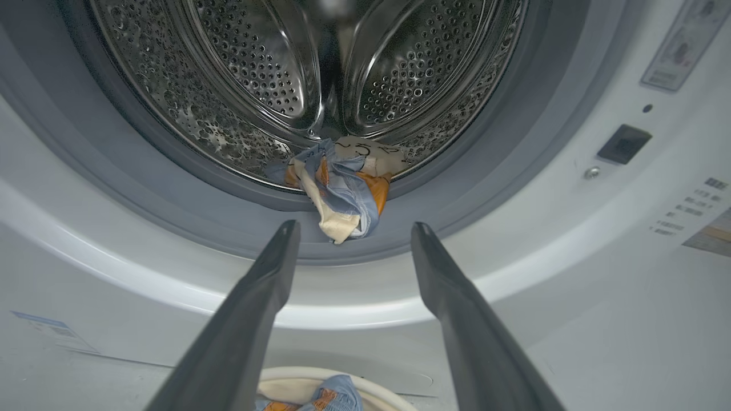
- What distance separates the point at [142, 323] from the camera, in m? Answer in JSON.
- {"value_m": 0.301}
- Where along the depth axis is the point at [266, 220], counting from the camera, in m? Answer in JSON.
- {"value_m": 0.251}
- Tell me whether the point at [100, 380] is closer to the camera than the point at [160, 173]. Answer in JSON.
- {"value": false}
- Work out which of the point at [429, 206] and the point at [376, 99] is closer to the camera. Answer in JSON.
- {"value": "point at [429, 206]"}
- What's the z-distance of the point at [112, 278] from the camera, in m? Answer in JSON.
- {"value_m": 0.238}
